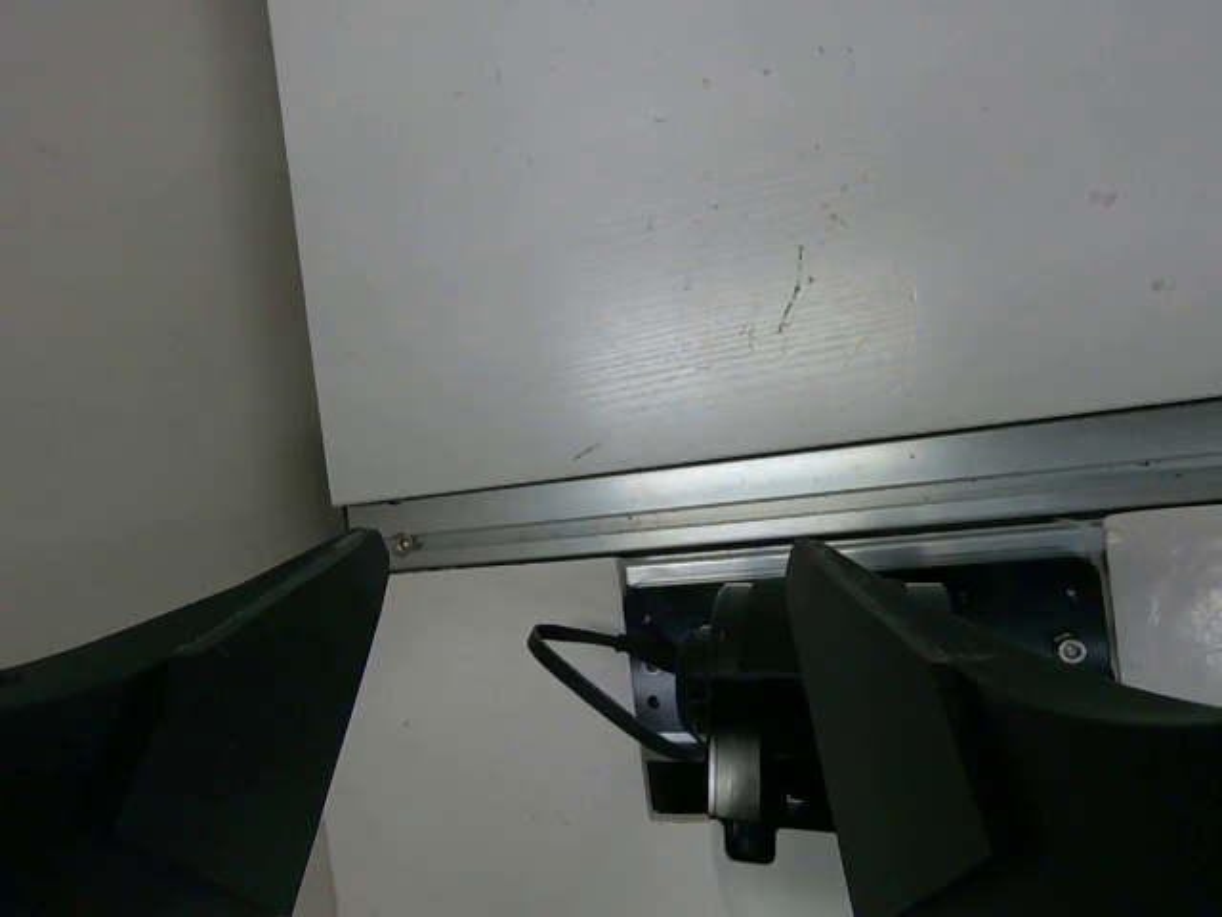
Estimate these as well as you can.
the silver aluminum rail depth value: 29.8cm
